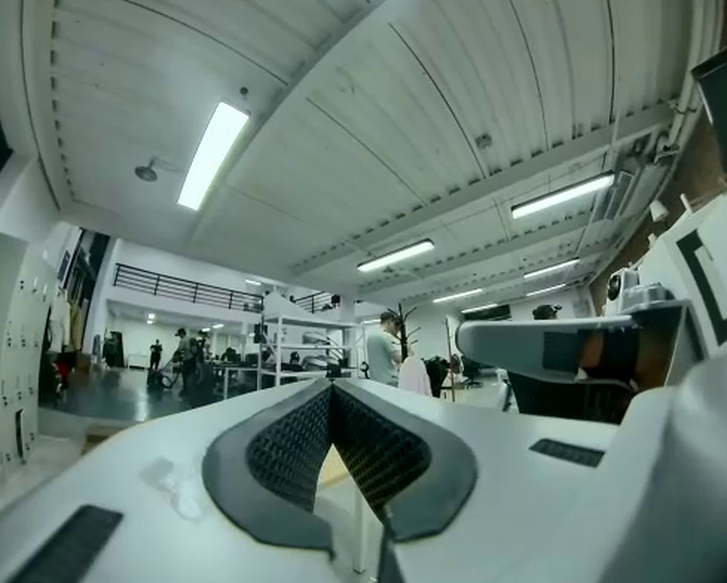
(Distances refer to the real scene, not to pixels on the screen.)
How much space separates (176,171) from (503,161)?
123.55 inches

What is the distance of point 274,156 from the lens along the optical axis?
1605 mm

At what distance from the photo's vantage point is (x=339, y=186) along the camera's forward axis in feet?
6.836

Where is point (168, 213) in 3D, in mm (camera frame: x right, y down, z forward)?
(-2296, -905, 1990)

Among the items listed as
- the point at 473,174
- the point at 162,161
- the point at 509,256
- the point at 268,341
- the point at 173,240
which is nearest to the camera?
the point at 162,161

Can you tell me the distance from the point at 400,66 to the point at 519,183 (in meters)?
1.707

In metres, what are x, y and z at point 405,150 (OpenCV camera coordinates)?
(0.385, -1.186, 1.724)

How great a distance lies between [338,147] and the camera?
1.624 metres

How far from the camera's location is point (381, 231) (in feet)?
9.387

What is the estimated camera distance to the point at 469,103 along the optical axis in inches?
50.66

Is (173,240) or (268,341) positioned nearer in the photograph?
(173,240)

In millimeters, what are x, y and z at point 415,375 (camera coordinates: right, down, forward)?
(477, 759, 2011)

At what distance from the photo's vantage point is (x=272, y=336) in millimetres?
3450

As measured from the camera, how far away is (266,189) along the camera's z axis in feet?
6.497

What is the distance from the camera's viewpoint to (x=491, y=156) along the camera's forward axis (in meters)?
1.803

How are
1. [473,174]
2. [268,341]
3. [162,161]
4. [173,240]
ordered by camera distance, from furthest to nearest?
[268,341] > [173,240] > [473,174] > [162,161]

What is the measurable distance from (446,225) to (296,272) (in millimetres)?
2558

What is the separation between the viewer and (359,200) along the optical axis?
2.320 m

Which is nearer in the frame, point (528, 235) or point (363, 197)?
point (363, 197)

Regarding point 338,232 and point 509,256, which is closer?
point 338,232

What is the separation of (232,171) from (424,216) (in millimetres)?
2048

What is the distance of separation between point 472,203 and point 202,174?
257.5 centimetres

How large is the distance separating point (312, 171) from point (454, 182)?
4.710 feet
